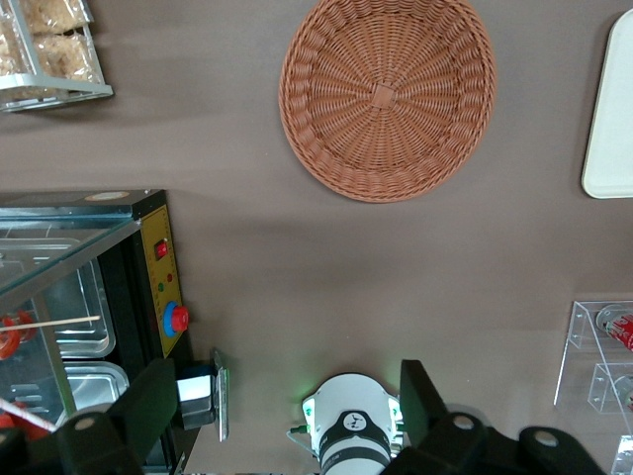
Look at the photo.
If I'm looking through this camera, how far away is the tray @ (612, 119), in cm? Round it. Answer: 57
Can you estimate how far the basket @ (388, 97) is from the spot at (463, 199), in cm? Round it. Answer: 20
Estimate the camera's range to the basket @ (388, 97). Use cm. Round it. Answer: 56
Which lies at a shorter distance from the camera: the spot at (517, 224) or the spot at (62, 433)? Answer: spot at (62, 433)
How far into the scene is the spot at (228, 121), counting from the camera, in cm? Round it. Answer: 59
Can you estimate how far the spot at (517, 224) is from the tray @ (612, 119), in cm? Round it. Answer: 20
